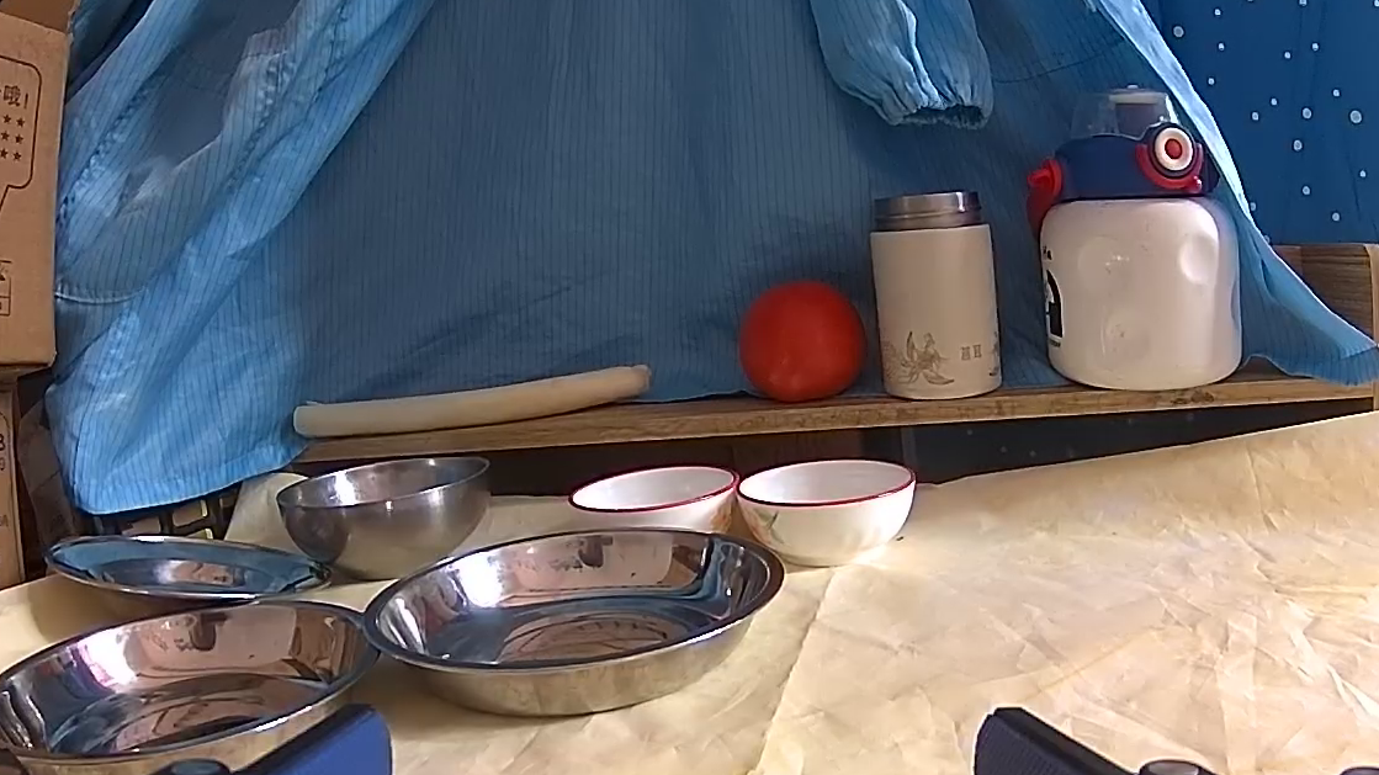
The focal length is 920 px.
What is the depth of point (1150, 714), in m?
0.241
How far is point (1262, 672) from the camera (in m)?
0.248
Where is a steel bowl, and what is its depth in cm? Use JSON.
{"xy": [386, 510], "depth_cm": 45.2}
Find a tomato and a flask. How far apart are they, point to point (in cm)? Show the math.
Tomato: at (802, 341), depth ≈ 48.5 cm
Flask: at (934, 298), depth ≈ 44.8 cm
Difference across the image ≈ 6.7 cm
Depth difference = 48.5 - 44.8 = 3.7 cm
Distance = √(difference across the image² + depth difference²) = √(6.7² + 3.7²) = 7.7 cm
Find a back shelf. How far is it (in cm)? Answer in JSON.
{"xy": [1104, 399], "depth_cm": 43.9}
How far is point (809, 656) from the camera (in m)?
0.322
